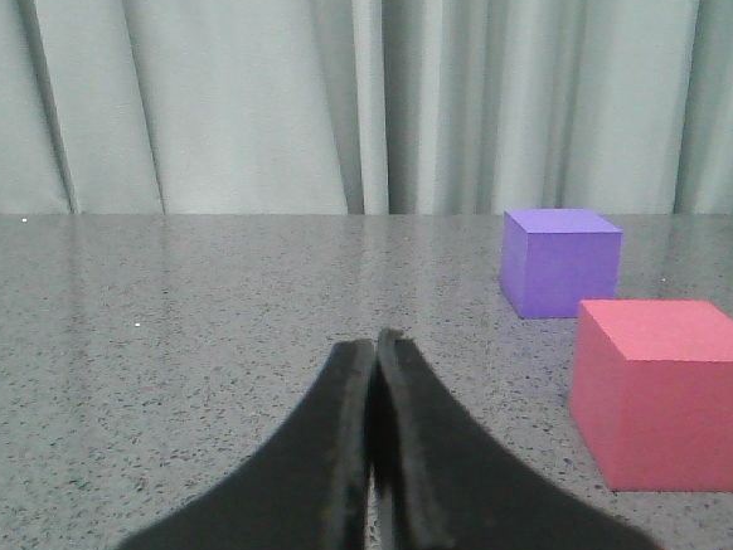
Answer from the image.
The camera sees the point at (402, 519) at a depth of 7.5cm.
The photo places the point at (349, 14) at a depth of 62.2cm.
The point at (712, 123) lies at roughly 64.6cm from the camera.
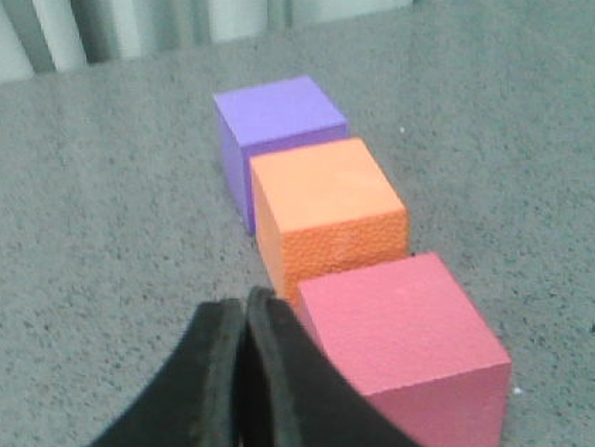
The camera sees the point at (570, 303) at a depth of 34.6cm.
The photo places the point at (372, 14) at a depth of 63.8cm.
The point at (157, 440) lies at roughly 7.4cm from the camera.
